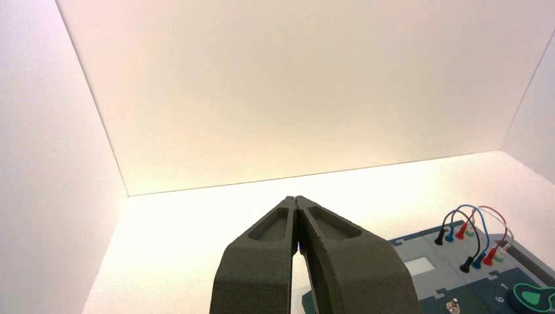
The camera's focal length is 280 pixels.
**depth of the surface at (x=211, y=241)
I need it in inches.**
Around 23.9 in.

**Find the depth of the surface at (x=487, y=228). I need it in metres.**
Looks like 0.610 m.

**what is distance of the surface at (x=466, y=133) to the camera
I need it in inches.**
I'd say 32.0 in.

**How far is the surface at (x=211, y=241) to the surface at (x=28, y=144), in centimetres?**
approx 35.9 cm

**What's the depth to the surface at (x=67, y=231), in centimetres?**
It's 46.9 cm away.

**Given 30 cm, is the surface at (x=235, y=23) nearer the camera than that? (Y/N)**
N.

